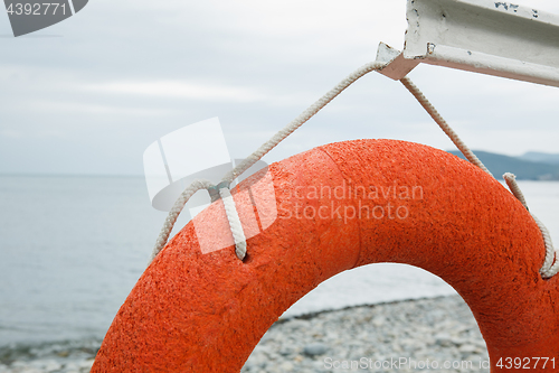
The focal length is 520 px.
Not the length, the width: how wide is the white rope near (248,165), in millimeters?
I'd say 10 millimeters.

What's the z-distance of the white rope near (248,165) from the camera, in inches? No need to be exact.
Close to 27 inches.

